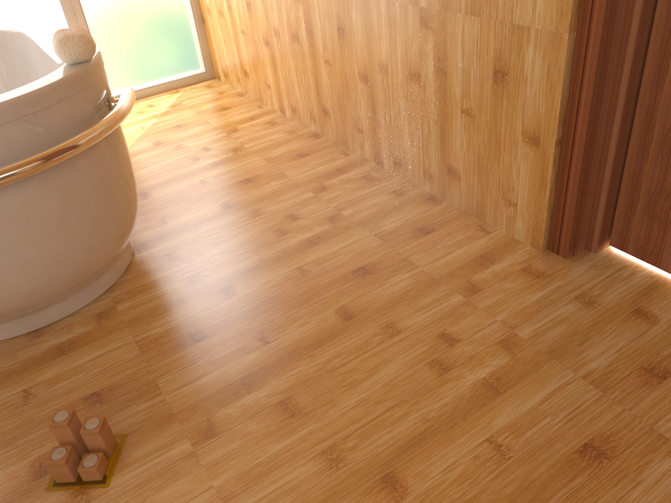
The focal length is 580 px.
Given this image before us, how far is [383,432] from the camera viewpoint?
4.27 feet

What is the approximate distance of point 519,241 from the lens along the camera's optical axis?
186cm

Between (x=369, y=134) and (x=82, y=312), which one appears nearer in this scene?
(x=82, y=312)

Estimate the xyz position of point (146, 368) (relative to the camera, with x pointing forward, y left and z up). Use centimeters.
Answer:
(155, 50, -31)

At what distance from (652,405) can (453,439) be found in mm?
454

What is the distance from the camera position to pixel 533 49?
154 cm

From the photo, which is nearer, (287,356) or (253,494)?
(253,494)

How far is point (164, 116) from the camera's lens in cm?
317

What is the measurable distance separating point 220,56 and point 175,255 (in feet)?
6.17

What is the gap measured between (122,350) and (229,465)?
54cm

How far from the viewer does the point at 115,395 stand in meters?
1.48

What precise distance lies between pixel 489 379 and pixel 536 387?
11 cm

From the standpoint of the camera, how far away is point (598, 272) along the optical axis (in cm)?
169

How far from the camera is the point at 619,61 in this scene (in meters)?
1.47

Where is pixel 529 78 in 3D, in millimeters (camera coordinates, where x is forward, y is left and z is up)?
(1591, -530, 473)

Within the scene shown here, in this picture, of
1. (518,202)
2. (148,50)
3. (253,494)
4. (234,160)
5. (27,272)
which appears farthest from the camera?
(148,50)

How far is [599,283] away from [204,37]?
9.20 ft

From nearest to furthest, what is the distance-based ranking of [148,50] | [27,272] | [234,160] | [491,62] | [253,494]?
[253,494] < [27,272] < [491,62] < [234,160] < [148,50]

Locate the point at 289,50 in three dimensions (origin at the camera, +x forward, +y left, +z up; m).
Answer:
(2.69, 0.21, 0.93)

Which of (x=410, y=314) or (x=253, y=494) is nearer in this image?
(x=253, y=494)

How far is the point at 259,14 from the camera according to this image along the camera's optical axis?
2.82m

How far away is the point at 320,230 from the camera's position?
204 centimetres

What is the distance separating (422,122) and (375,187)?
328 mm
